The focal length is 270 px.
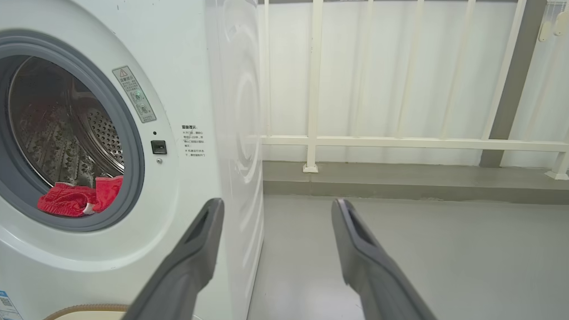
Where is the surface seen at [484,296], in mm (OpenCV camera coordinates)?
(518, 356, 723)

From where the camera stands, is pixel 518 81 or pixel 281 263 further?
pixel 518 81

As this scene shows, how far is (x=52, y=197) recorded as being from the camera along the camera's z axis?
47.6 cm

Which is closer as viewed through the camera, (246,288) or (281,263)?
(246,288)

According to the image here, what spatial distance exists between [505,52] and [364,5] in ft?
1.933

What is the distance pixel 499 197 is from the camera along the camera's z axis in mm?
1198

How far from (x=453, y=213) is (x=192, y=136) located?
1.112 meters

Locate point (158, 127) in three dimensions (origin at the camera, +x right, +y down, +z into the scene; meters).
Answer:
(-0.186, -0.048, 0.388)

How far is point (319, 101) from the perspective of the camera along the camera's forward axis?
4.020 feet

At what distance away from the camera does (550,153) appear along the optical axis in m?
1.272

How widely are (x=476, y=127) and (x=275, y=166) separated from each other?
2.998 feet

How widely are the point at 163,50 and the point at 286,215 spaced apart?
0.820 meters

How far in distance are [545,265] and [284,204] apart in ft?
2.783

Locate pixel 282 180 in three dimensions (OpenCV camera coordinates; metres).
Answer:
(-0.016, 0.088, 1.177)

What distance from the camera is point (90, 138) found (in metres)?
0.749

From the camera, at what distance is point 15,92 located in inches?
18.49

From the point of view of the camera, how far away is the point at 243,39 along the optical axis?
504mm

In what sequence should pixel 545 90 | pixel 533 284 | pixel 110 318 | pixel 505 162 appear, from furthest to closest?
pixel 505 162 > pixel 545 90 > pixel 533 284 > pixel 110 318

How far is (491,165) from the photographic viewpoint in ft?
4.440

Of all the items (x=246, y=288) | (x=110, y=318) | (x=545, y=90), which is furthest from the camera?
(x=545, y=90)

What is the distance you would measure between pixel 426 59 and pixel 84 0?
1199mm

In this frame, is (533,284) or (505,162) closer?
(533,284)

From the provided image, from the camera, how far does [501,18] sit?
42.54 inches
